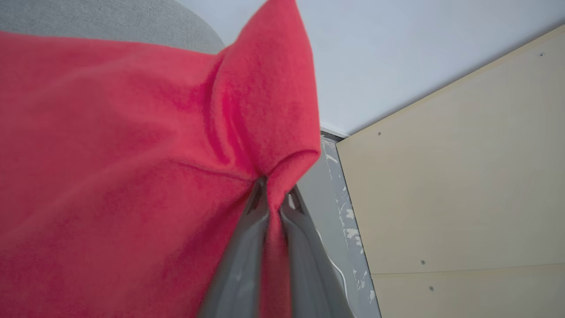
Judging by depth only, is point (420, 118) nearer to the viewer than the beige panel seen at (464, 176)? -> no
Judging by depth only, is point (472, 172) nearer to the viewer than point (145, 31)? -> no
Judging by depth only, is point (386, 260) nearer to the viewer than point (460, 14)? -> no
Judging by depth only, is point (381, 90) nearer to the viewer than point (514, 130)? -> no
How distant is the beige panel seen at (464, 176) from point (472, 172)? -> 0.019 metres
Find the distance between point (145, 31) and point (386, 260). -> 0.680 metres
